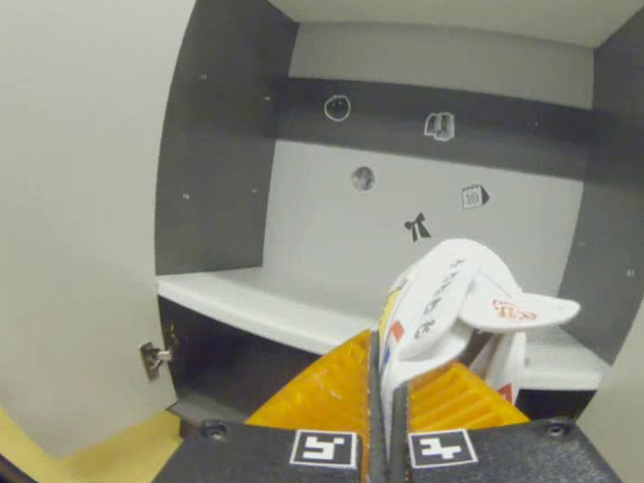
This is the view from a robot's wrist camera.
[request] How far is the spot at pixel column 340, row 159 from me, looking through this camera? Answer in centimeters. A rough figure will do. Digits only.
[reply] 54
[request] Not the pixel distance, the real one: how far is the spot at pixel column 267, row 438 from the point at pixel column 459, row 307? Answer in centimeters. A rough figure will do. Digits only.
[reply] 9
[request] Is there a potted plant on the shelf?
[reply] No, there isn't one.
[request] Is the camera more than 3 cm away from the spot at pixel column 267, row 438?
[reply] Yes
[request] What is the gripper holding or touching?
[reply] A white item with printed markings.
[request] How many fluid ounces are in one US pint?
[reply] 16 US fluid ounces.
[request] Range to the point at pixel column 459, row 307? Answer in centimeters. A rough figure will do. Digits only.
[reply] 13
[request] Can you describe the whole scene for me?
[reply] A gripper with orange fingers is in front of an open cabinet with dark side panels and a white shelf. A white item with printed markings is at the gripper's fingers. Several small stickers or pictures decorate the cabinet's back panel.
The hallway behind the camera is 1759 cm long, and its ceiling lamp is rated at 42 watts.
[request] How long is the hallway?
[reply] The hallway is 1759 cm long.
